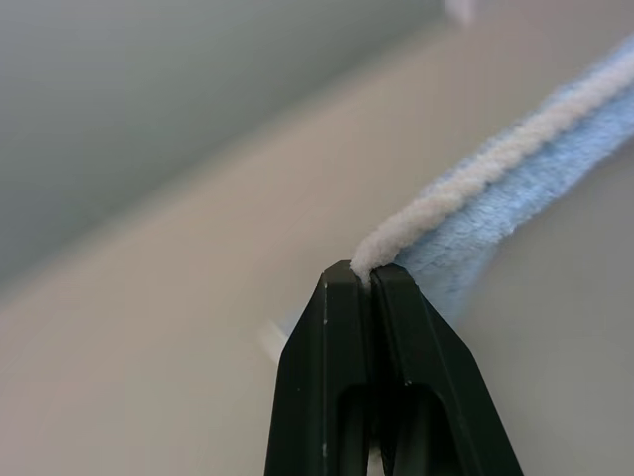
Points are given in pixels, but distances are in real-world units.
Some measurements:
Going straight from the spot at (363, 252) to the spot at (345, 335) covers 24 millimetres.
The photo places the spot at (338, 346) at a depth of 63 millimetres.
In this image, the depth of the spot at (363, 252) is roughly 84 millimetres.
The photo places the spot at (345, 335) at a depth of 65 millimetres.
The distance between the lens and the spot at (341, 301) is 72 millimetres.
